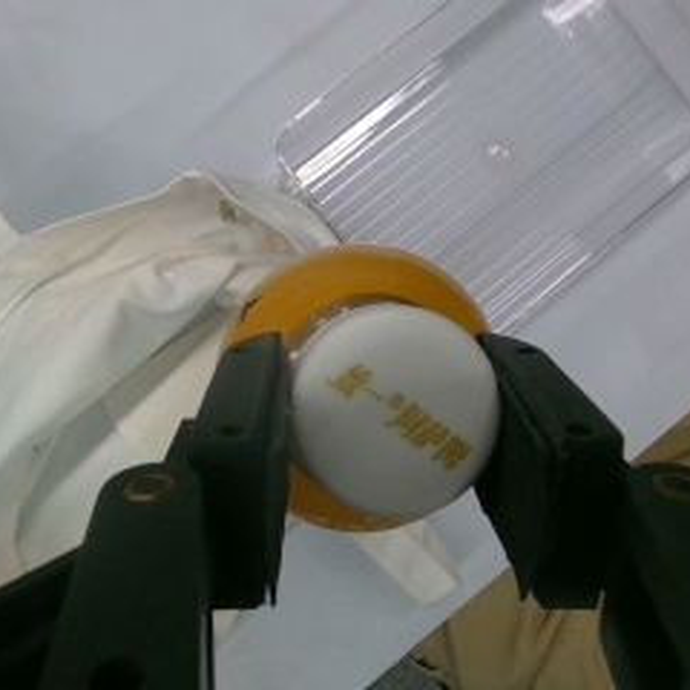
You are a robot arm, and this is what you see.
* **the white cap @ x=392, y=372 distance from lens (centimetres):** 9.0
* **the white cap @ x=392, y=372 width across (centimetres):** 2.9
